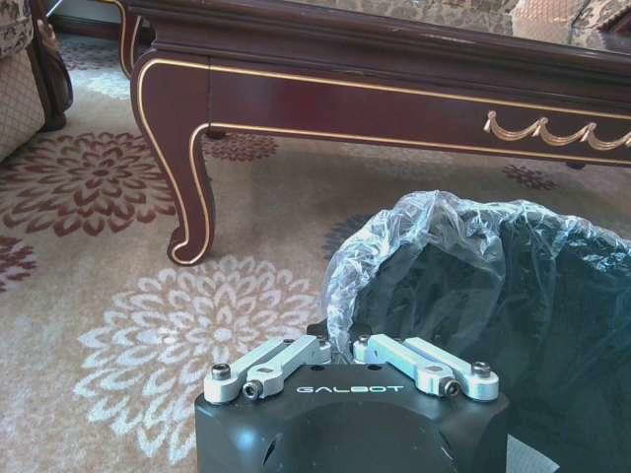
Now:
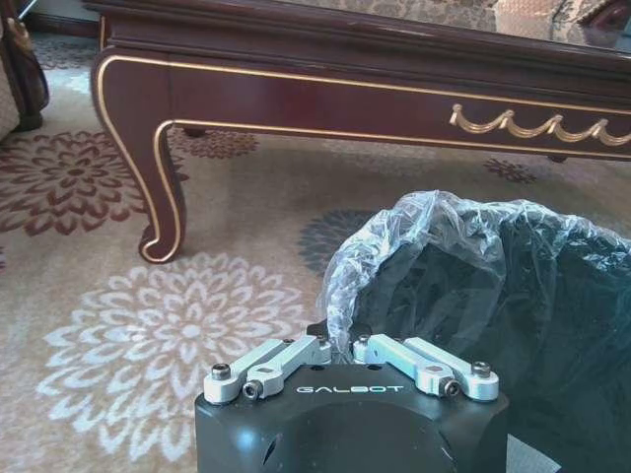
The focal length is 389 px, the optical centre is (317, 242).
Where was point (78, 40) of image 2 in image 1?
[96, 41]
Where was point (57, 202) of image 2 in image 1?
[84, 203]
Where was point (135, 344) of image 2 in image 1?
[168, 347]
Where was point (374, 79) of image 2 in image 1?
[411, 85]
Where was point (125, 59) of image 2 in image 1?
[166, 63]
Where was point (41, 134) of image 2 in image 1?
[65, 134]
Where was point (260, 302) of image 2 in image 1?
[289, 306]
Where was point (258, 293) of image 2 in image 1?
[287, 297]
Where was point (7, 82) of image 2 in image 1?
[35, 83]
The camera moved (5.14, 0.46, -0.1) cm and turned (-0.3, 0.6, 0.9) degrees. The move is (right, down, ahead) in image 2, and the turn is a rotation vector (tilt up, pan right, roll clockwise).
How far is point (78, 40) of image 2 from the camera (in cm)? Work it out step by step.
Match in image 1: (96, 41)
Lens distortion: small
Without the rotation = (96, 41) rotated by (0.3, -0.6, -0.9) degrees = (87, 41)
Shift in x = 87 − 78 = 9 px, too small to triangulate
Depth ≈ 211.9 cm
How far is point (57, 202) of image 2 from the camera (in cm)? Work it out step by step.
Match in image 1: (84, 203)
Lens distortion: small
Without the rotation = (84, 203) rotated by (0.3, -0.6, -0.9) degrees = (78, 204)
Shift in x = 78 − 57 = 21 px
Pixels from centre = 78 − 317 = -239 px
Depth = (focal length × move right − pixels from centre × move ahead) ÷ shift = (389 × 5.14 − (-239) × (-0.1)) ÷ 21 = (1999.46 − 23.9) ÷ 21 = 1975.56 ÷ 21 = 94.1 cm
